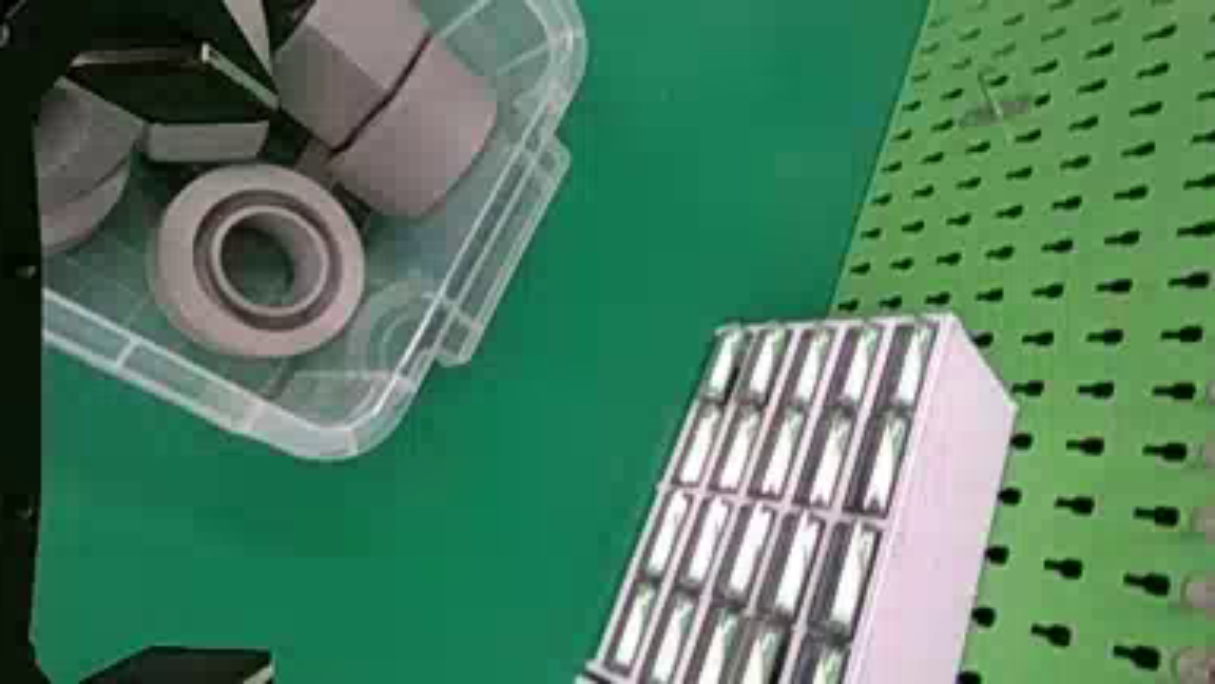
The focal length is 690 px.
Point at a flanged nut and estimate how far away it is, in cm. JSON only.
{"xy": [257, 197], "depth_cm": 34.9}
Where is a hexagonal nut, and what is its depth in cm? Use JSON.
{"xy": [346, 55], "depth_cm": 33.8}
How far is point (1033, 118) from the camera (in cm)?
71.9
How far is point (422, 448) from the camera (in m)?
0.468
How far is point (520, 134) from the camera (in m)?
0.356
